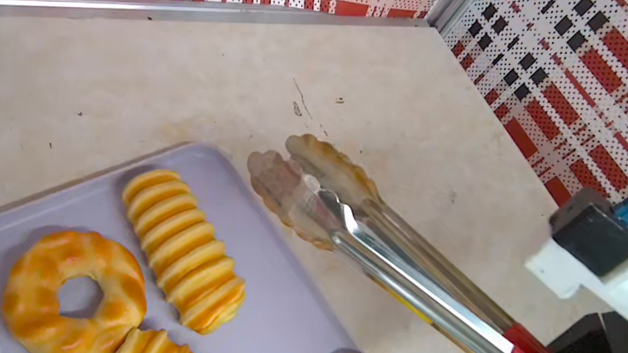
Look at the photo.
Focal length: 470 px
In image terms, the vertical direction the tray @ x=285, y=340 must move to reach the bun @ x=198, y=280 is up.
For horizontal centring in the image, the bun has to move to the right.
